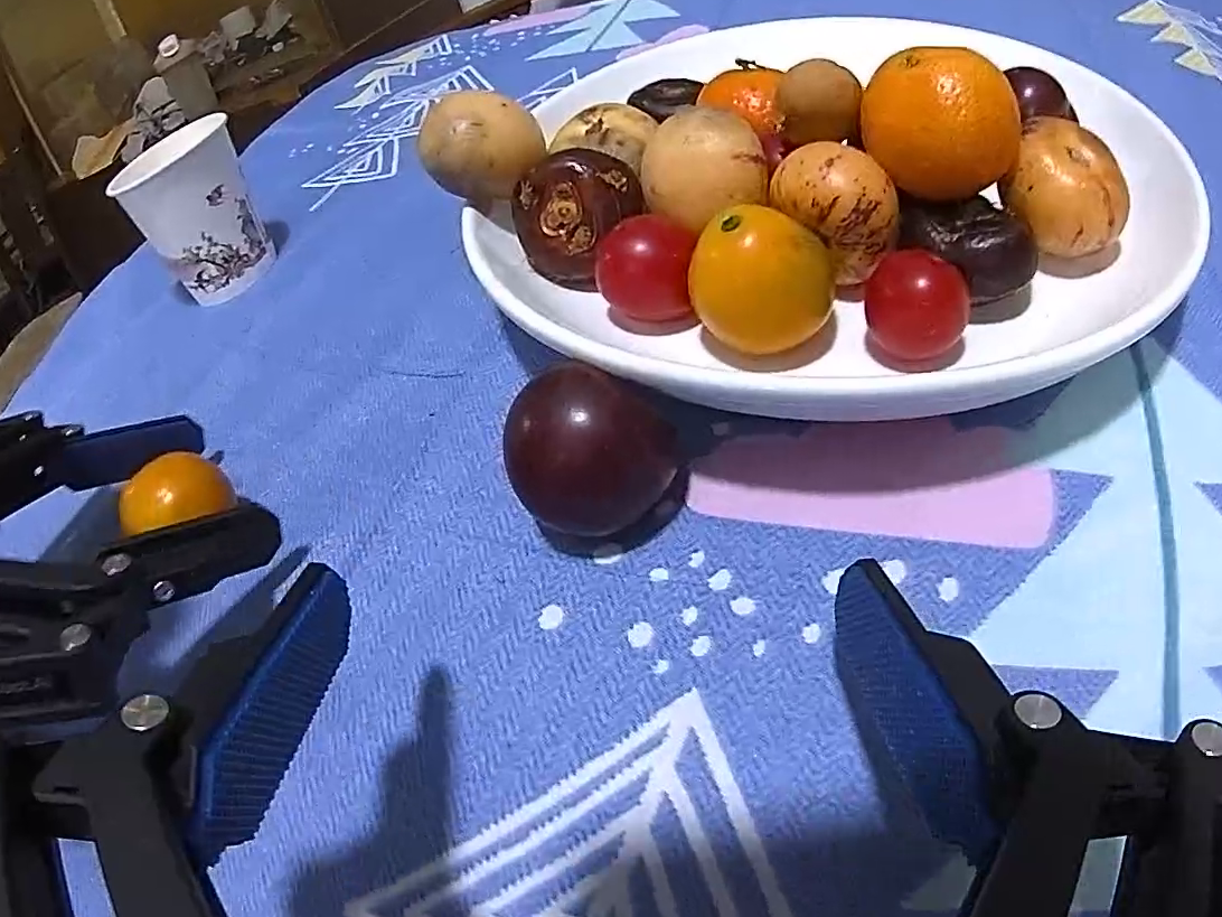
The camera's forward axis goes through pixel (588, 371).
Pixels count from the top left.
**Question:** Measured from the camera, what are the coordinates of the dark purple plum along x right, y down, z forward? Please use centimetres.
**Answer:** [-0.2, 1.4, 14.5]

